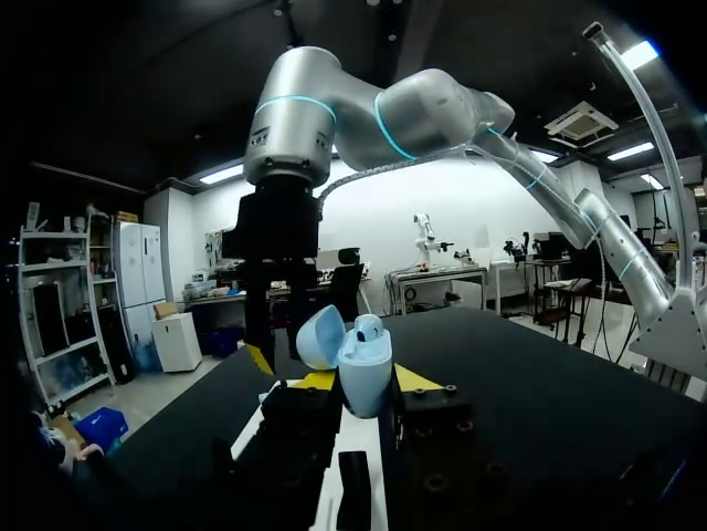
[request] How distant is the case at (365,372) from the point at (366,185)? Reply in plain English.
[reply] I'd say 3.251 metres.
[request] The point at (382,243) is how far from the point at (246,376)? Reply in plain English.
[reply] roughly 2.805 metres
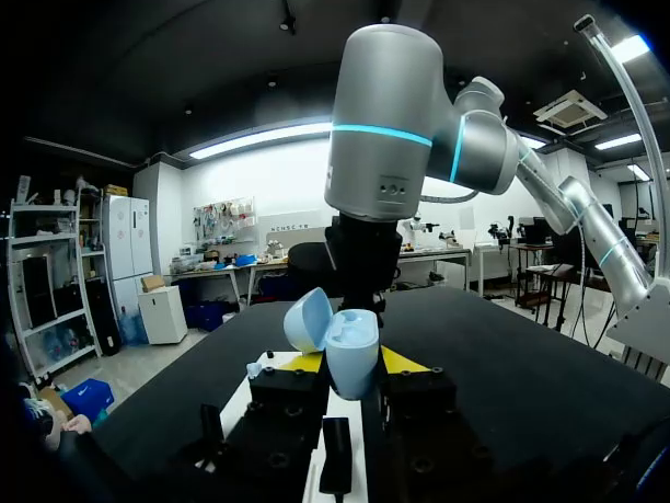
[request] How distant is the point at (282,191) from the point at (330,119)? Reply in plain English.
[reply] I'd say 1.196 metres.
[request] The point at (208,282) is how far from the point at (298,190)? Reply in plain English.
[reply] roughly 1.896 metres
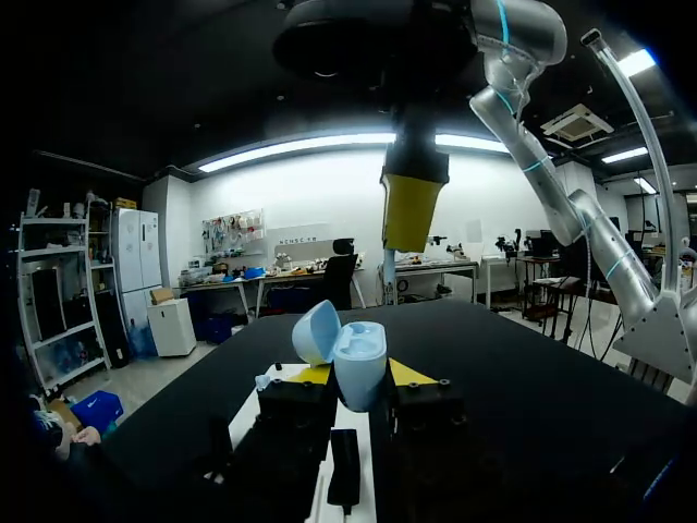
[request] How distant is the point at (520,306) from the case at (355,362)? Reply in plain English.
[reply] I'd say 3.650 metres.
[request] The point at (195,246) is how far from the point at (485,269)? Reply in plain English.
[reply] roughly 4.459 metres
